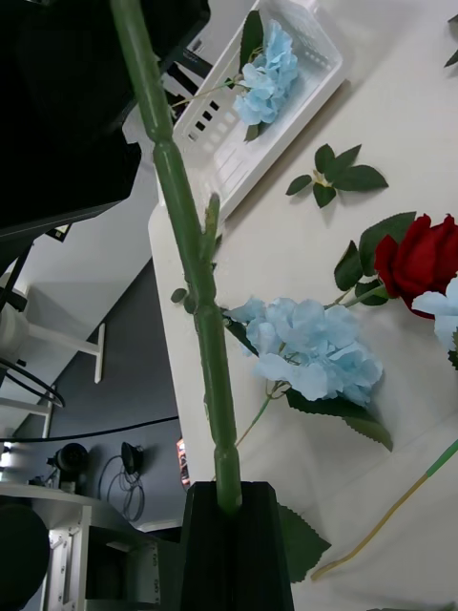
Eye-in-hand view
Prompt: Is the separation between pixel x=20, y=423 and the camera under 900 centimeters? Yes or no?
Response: Yes

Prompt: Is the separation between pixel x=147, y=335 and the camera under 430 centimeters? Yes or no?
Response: Yes

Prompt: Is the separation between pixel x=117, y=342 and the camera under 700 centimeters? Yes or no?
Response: Yes

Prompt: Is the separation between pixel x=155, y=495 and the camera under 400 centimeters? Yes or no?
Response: Yes

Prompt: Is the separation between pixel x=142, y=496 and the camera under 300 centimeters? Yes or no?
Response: Yes

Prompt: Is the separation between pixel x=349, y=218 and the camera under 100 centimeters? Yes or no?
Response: Yes

